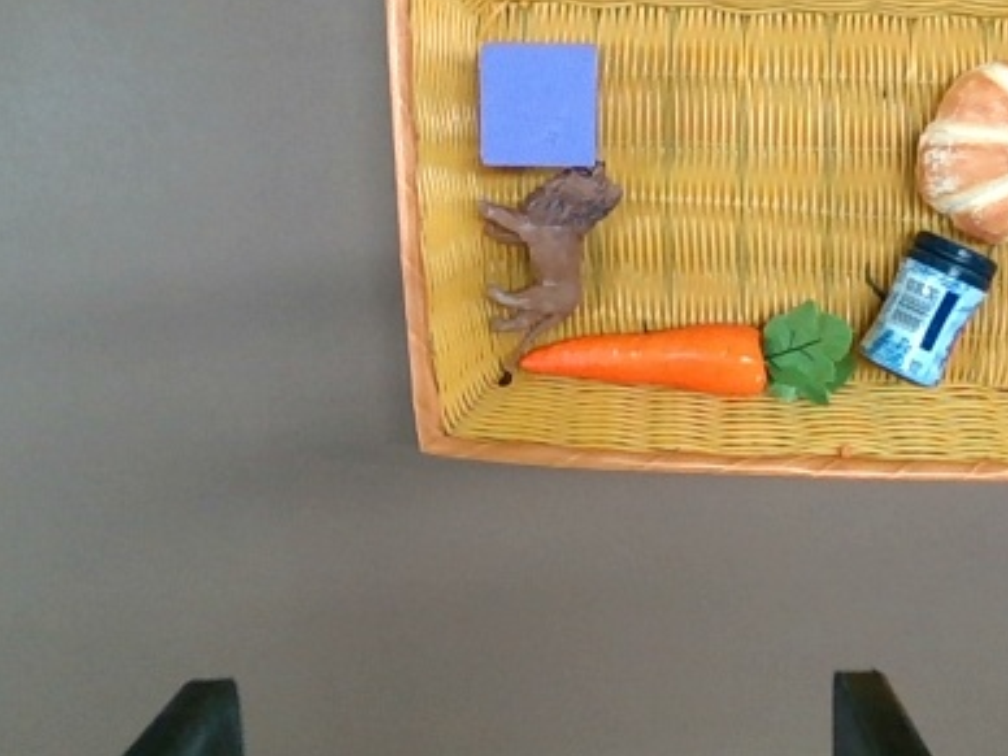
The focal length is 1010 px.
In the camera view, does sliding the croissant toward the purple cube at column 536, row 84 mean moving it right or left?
left
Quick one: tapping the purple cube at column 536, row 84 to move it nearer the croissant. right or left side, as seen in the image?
left
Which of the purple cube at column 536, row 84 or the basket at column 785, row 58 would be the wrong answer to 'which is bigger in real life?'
the purple cube
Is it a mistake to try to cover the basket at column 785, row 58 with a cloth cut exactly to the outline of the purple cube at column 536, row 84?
yes
